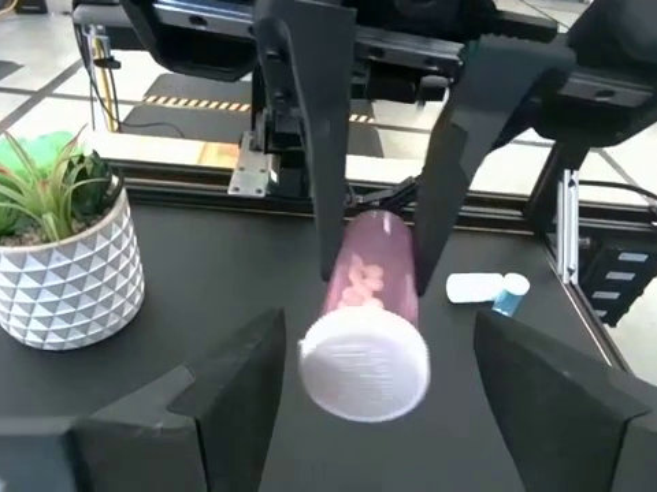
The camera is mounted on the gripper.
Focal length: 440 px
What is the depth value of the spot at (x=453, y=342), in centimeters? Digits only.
46.5

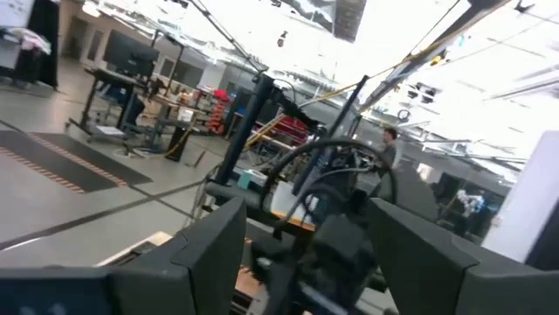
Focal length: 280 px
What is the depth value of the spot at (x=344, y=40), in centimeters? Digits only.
402.4

